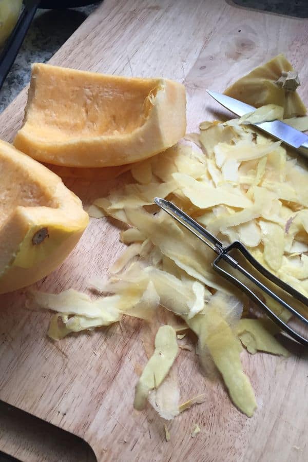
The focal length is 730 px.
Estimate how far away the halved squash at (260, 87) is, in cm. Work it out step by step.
Opposite edges: (223, 92), (297, 92)
True size: about 6.8 cm
Apparent size = 297 - 223 = 74 px
Distance from the camera = focal length * true size / apparent size = 730 * 6.8 / 74 = 67.1 cm
